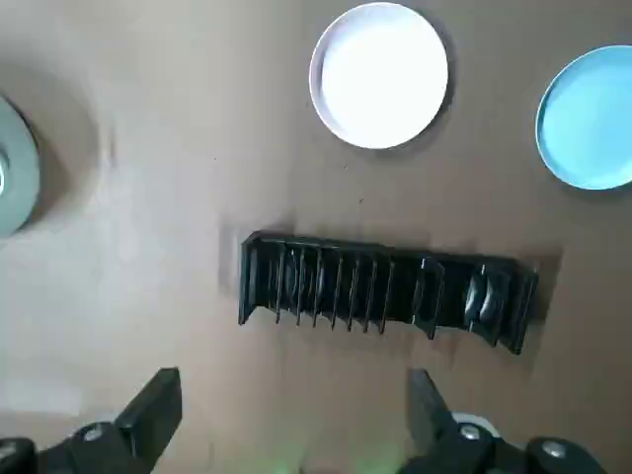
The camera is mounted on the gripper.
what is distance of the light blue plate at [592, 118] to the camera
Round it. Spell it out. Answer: fifty-three centimetres
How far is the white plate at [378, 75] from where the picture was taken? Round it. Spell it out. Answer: fifty-three centimetres
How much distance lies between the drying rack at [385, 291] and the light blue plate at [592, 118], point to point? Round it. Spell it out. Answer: thirty-seven centimetres
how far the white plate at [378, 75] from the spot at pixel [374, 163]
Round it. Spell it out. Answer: twelve centimetres
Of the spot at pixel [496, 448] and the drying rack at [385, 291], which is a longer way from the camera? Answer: the drying rack at [385, 291]
